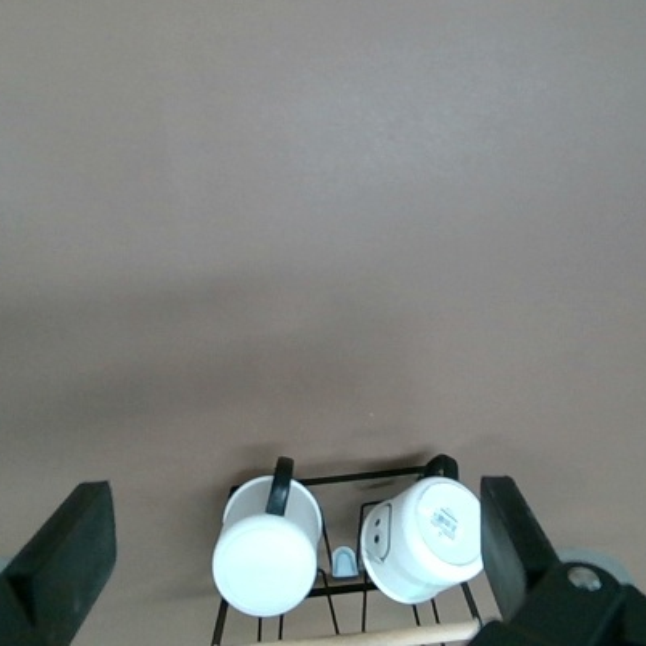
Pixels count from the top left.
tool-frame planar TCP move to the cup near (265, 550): Left by 0.05m / down by 0.22m.
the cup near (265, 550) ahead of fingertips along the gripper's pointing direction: 0.34m.
